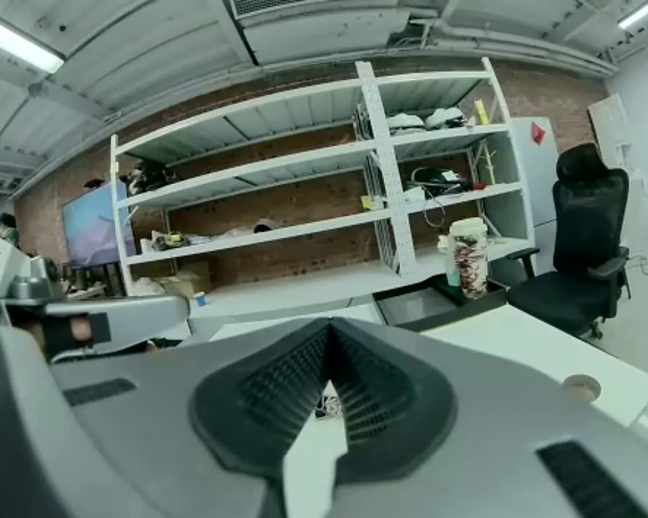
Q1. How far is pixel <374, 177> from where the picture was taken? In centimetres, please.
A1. Approximately 170.9 centimetres.

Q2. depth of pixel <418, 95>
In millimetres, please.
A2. The depth is 1300 millimetres.

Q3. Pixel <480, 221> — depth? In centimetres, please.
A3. 45.2 centimetres or so.

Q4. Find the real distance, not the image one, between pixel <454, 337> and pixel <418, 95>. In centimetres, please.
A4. It comes to 171.8 centimetres.

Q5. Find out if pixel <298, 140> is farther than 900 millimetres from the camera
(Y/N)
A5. Y.

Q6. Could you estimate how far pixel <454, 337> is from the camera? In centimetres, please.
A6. Close to 41.7 centimetres.

